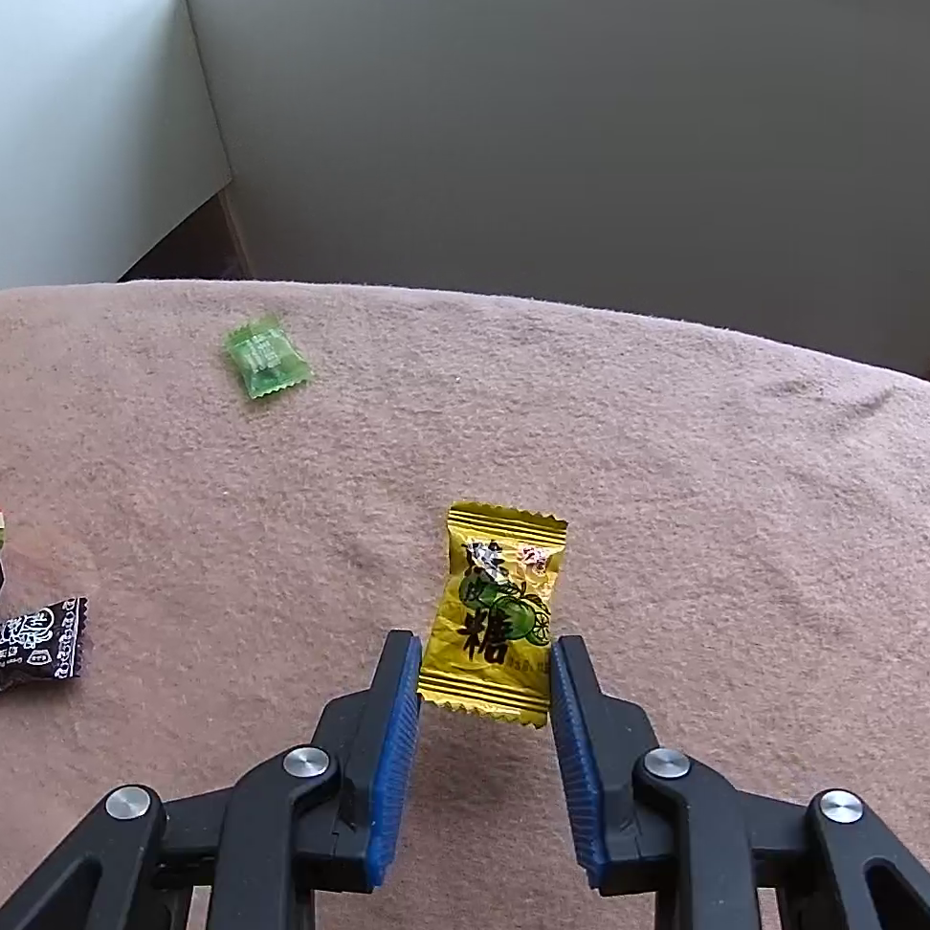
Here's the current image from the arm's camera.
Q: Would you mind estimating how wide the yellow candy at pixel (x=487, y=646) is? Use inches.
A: 0.9
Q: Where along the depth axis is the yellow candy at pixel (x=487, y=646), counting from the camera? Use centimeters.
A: 12.1
